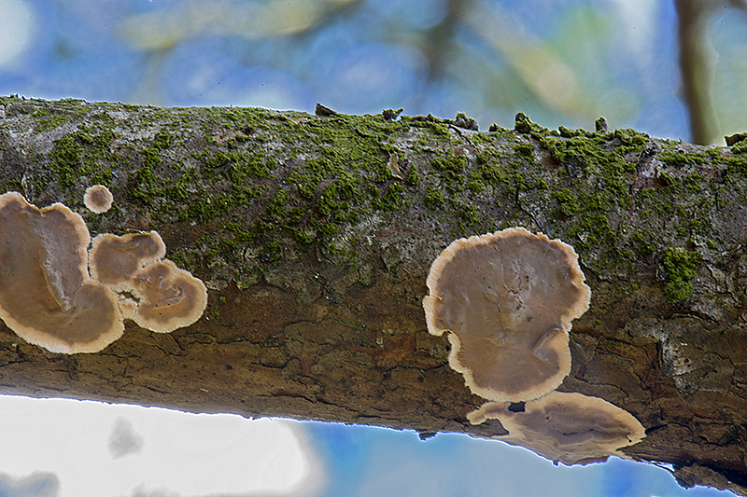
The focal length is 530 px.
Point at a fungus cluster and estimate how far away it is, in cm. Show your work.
Location: (522, 341)
Edges: (468, 239), (585, 462)
Size in pixels = sqrt((585 - 468)^2 + (462 - 239)^2) = 252 px
Real size ≈ 5.4 cm
Depth = focal length * real size / size in pixels = 530 * 5.4 / 252 = 11.4 cm
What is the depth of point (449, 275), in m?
0.113
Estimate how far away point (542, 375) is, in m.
0.117
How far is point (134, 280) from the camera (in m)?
0.112
